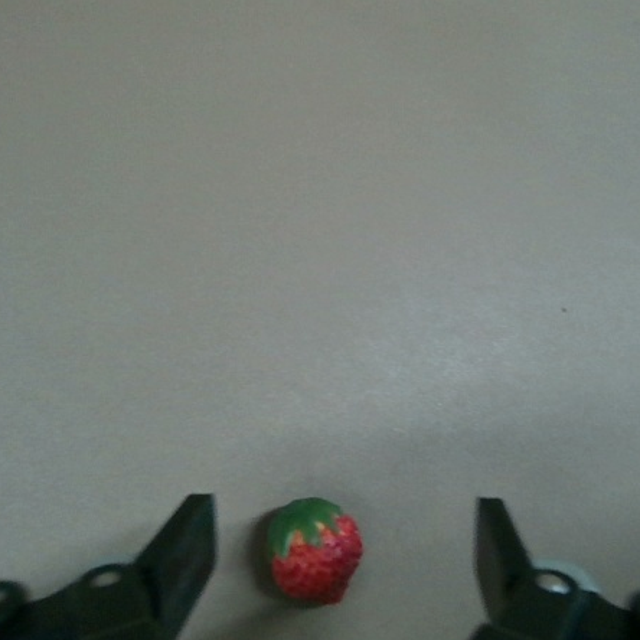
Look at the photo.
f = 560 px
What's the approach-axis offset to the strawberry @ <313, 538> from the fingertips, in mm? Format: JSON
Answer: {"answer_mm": 11}
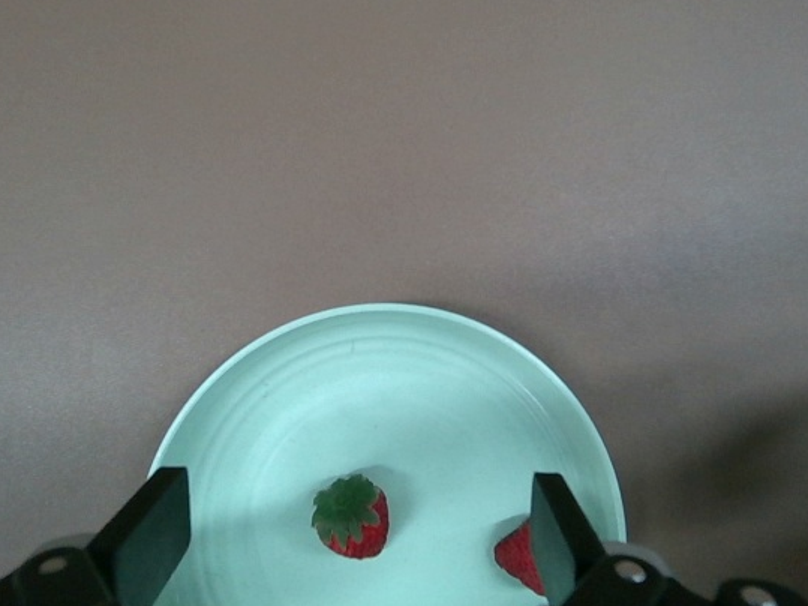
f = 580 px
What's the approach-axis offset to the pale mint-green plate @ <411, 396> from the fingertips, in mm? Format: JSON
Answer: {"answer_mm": 95}
